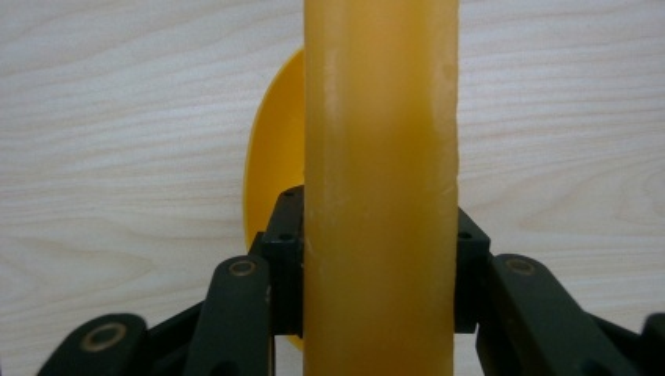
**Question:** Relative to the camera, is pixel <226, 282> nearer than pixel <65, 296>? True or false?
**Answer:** true

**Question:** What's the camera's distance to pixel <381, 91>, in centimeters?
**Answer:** It's about 6.3 cm away.

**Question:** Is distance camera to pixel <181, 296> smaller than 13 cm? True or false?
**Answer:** false

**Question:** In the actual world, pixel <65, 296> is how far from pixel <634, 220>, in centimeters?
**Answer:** I get 31.3 cm.

